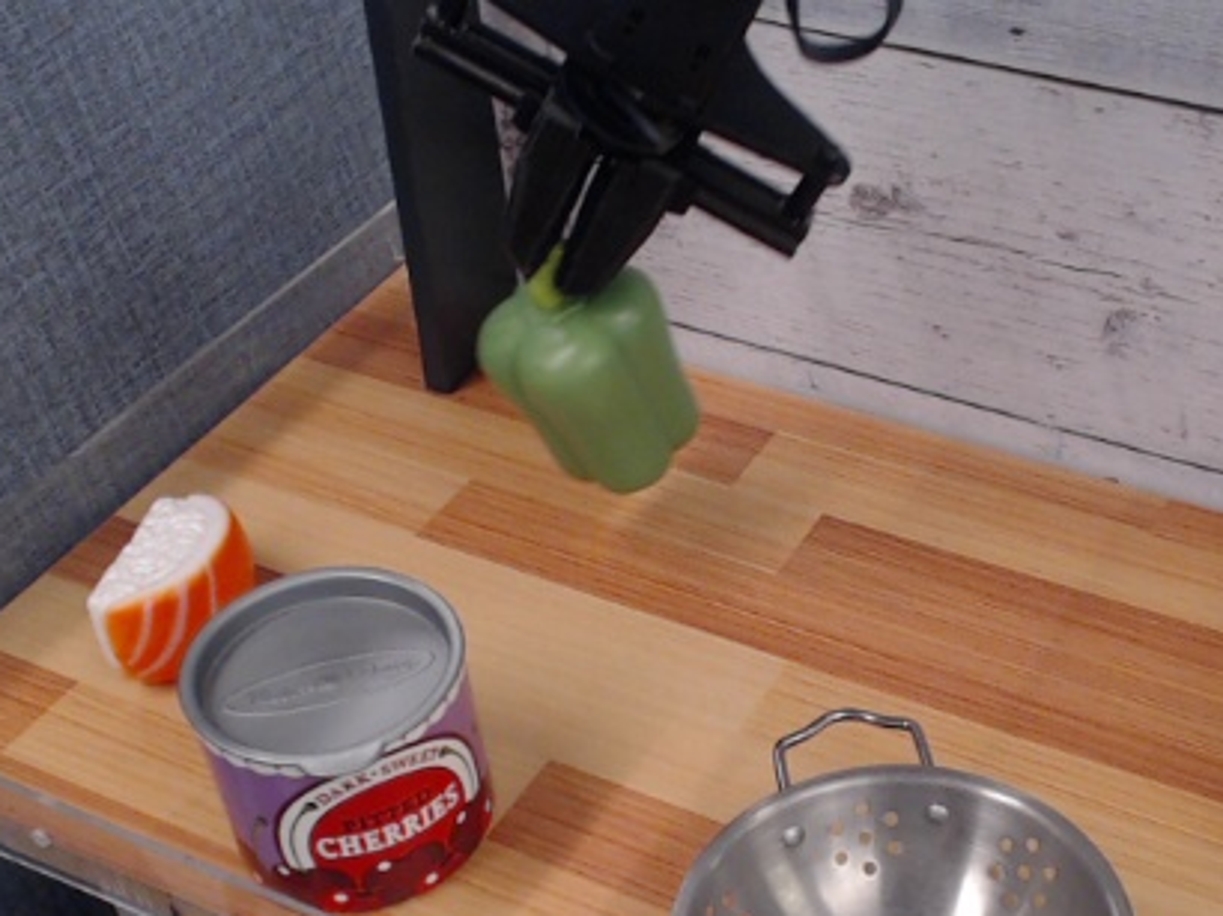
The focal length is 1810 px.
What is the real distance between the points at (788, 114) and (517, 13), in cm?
6.7
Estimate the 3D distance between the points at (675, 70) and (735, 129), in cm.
2.1
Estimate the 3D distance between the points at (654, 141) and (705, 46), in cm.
3.7
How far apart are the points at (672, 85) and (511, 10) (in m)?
0.039
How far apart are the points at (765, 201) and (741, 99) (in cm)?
2.5
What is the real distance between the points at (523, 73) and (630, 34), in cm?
3.5
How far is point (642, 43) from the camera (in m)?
0.400
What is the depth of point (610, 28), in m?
0.398
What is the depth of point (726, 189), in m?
0.434
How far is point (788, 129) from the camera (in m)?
0.426
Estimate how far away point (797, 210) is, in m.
0.438
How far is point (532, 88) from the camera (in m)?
0.422
